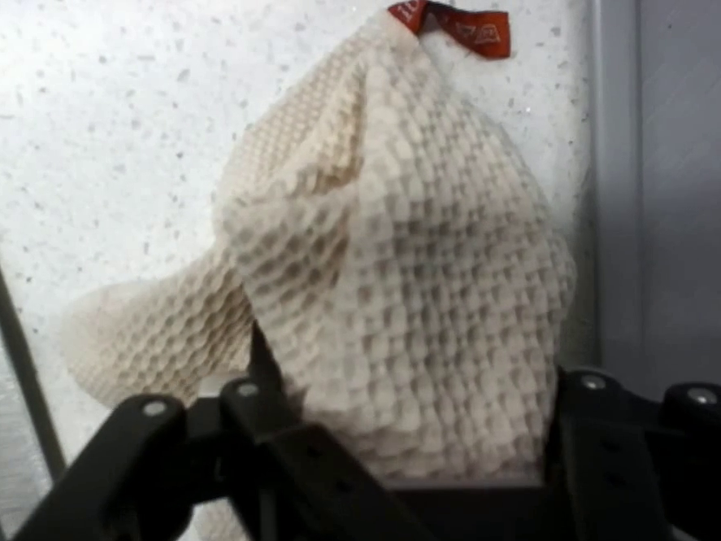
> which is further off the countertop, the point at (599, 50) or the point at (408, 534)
point at (408, 534)
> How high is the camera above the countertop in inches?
7.4
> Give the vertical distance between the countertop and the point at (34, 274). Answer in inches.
0.0
